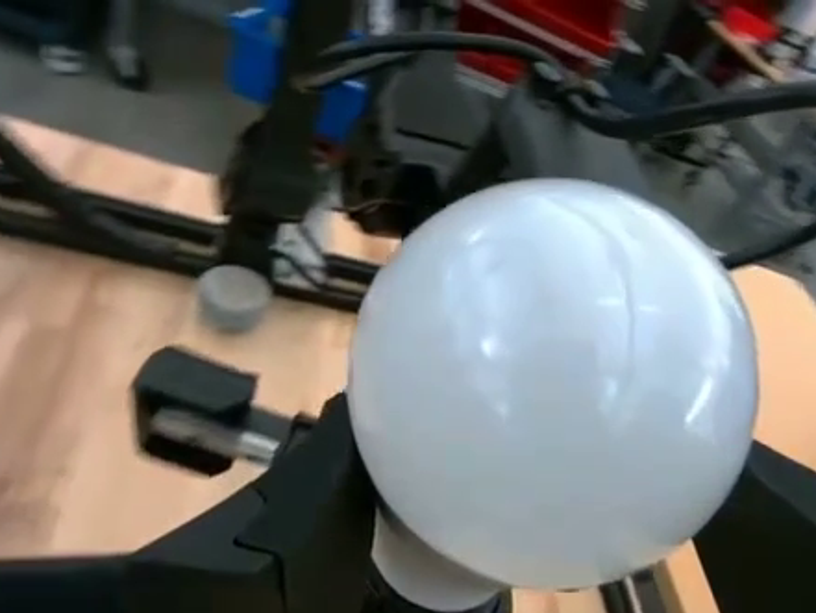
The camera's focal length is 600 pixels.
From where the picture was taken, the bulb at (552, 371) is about 7.4 cm away.
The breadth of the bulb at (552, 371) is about 5.6 cm.
